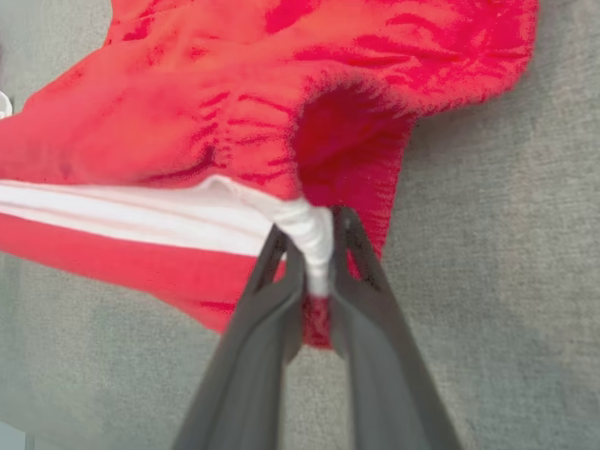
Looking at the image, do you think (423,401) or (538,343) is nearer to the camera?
(423,401)

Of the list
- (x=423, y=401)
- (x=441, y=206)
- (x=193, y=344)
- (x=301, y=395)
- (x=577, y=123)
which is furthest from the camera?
(x=193, y=344)

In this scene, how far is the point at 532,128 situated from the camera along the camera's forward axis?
0.120 m

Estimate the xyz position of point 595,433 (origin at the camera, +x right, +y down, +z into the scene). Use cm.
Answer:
(7.0, 4.9, 11.4)

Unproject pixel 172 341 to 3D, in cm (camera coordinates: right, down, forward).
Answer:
(-5.7, 5.1, 21.3)

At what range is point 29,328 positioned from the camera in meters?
0.313

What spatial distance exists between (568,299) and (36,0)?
45.8 centimetres

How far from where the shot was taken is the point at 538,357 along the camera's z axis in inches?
4.75

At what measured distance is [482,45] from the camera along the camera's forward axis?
0.407 feet

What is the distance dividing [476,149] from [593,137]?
2.8 centimetres

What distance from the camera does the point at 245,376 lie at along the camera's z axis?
67 mm

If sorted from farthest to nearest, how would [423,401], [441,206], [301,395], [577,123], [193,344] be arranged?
[193,344] > [301,395] > [441,206] > [577,123] > [423,401]

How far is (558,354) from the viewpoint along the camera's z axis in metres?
0.118

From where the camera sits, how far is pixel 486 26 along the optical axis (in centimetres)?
12.4

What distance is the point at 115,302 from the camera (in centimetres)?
24.3

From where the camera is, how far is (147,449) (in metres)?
0.224

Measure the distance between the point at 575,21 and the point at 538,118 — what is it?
0.026 metres

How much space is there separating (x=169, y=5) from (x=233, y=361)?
0.622ft

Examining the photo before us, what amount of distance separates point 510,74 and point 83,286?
24.1cm

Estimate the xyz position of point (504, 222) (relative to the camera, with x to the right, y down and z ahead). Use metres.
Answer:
(0.054, -0.001, 0.125)

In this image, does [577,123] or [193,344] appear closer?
[577,123]

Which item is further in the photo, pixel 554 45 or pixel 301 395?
pixel 301 395

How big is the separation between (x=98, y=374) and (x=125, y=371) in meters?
0.028
